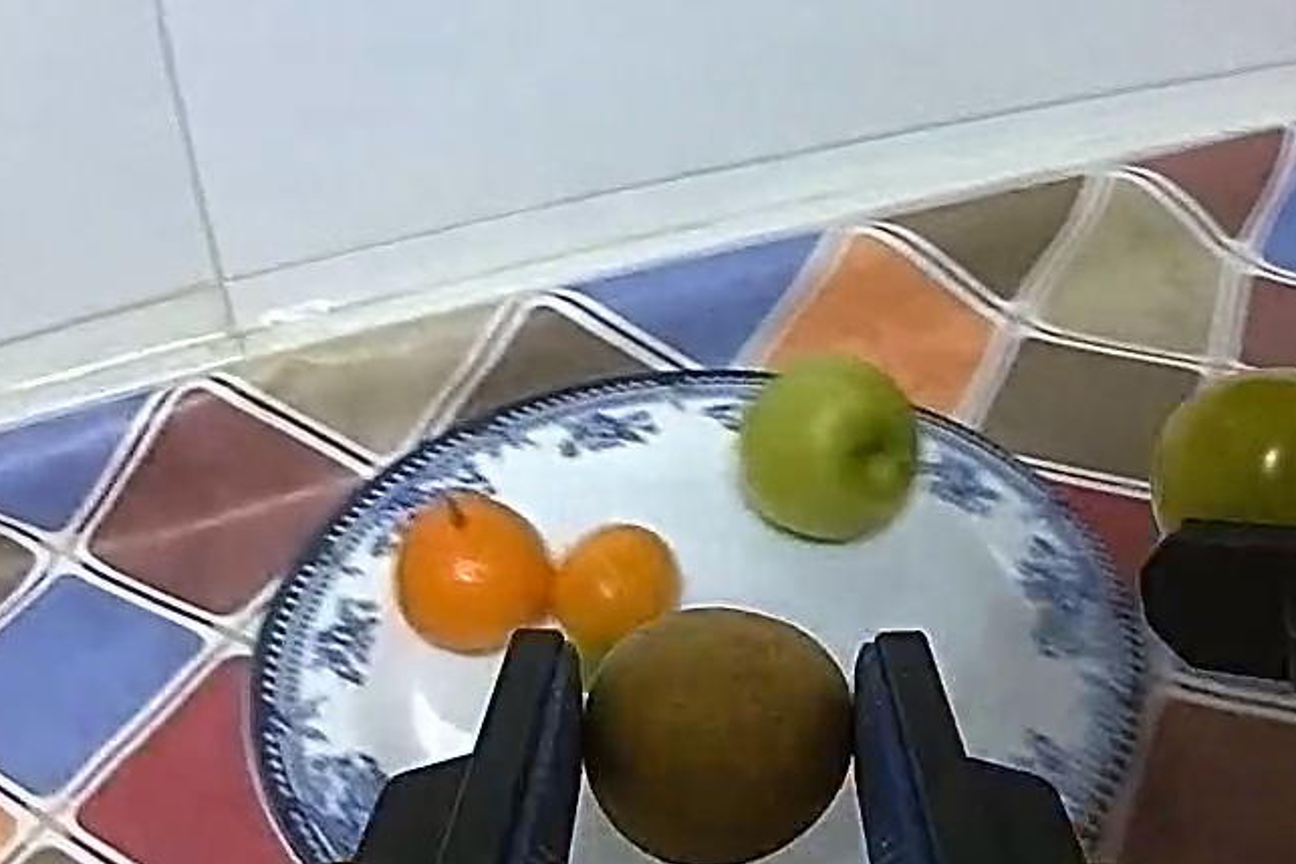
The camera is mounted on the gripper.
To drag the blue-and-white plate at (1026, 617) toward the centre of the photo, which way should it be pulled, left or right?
left
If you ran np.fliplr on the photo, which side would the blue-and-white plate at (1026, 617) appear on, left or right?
left
